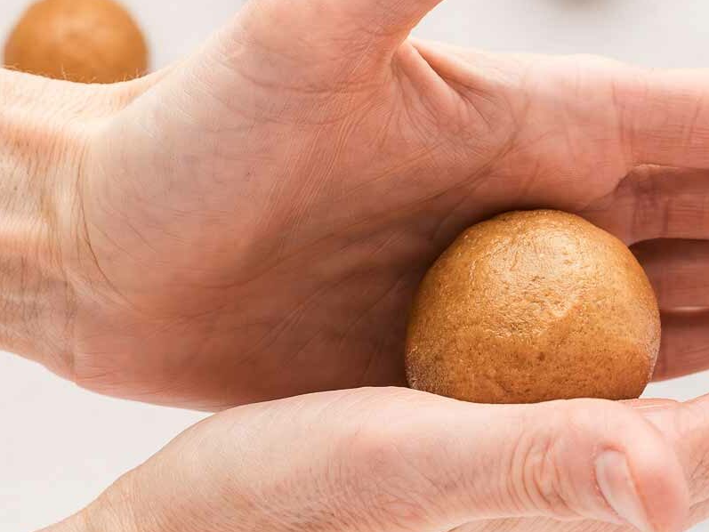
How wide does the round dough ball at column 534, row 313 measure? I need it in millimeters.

45 millimeters

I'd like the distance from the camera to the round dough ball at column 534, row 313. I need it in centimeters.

35.0 centimeters

